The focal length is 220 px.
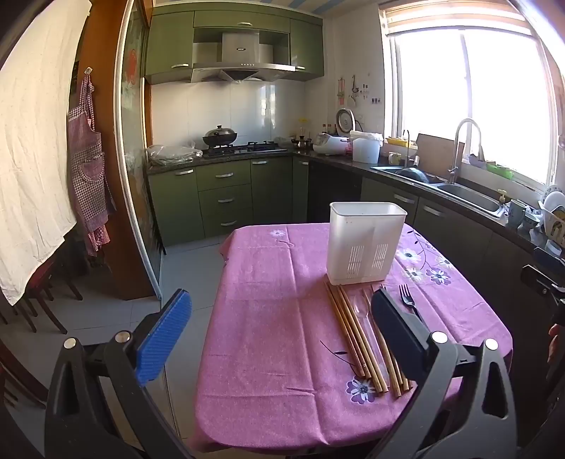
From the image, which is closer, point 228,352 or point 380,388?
point 380,388

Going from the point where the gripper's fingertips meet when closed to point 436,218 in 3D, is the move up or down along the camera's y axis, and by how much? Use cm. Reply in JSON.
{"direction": "up", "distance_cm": 9.4}

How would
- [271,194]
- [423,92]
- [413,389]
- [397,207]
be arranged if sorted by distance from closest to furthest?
[413,389], [397,207], [423,92], [271,194]

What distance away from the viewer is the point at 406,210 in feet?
3.086

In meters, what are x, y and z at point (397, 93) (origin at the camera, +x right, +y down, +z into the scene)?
(0.993, -1.176, 1.373)

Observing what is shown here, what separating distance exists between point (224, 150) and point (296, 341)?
6.225 feet

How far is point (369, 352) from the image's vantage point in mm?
275

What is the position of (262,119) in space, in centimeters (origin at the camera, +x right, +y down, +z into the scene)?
(-20.3, -123.0, 217.3)

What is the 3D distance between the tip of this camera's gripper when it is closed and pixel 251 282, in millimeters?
322

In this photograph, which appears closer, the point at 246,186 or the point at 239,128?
the point at 246,186

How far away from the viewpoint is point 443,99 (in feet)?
3.357

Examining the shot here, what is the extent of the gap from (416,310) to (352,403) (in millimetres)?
225

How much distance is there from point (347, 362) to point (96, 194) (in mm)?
1291

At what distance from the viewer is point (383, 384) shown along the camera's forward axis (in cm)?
21.9

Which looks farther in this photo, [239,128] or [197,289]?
[239,128]

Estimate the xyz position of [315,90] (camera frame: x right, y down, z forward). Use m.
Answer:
(0.390, -1.570, 2.044)

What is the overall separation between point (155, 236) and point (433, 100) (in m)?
2.471

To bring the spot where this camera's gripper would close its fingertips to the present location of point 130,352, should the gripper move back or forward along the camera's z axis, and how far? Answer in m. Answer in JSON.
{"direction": "back", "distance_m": 0.072}

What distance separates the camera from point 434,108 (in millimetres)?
1131

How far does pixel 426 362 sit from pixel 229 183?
6.067 ft

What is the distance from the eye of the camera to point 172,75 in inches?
55.23

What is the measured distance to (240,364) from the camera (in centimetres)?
26.9

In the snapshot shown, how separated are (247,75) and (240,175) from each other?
1007 mm

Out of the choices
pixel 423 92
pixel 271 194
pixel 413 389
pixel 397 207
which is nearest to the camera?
pixel 413 389

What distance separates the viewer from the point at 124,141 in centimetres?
97.6

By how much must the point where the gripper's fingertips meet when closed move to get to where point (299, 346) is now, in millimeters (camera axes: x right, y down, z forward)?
(29, 141, 169)

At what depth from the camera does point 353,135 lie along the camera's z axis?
1350 millimetres
